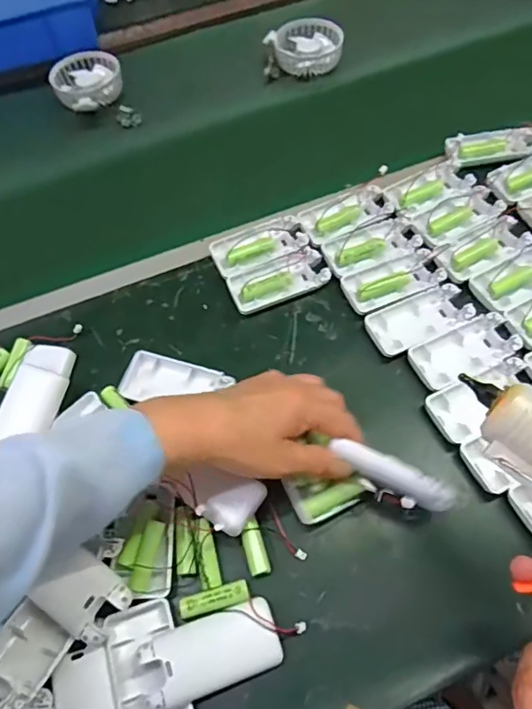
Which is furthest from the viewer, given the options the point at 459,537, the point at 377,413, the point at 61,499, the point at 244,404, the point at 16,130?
the point at 16,130

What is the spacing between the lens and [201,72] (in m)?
0.699

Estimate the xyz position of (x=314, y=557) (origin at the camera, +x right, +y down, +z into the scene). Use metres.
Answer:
(0.036, 0.153, 0.395)

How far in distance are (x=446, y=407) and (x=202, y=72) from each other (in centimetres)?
54.7

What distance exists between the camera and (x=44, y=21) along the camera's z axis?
2.275 ft

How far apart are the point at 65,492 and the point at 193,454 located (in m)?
0.079

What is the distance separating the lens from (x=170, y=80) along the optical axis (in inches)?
27.35

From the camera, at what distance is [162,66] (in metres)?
0.715

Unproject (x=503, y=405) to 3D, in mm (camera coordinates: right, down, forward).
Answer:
(133, 29, 294)

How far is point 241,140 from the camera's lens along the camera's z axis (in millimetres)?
669

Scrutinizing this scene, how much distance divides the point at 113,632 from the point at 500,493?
300 millimetres

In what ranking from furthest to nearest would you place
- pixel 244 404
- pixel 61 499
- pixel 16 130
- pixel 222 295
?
1. pixel 16 130
2. pixel 222 295
3. pixel 244 404
4. pixel 61 499

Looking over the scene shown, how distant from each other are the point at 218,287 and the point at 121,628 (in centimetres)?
30.2

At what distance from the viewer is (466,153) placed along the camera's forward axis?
57.4 centimetres

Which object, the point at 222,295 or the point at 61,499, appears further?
the point at 222,295

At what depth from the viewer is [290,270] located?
1.669 feet

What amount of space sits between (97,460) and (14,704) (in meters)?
0.163

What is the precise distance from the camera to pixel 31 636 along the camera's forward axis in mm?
353

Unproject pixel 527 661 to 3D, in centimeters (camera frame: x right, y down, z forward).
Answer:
(14.2, 16.7, 28.4)

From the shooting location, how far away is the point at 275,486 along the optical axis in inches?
16.07

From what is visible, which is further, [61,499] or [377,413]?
[377,413]

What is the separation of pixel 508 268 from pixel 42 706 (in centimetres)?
51.2
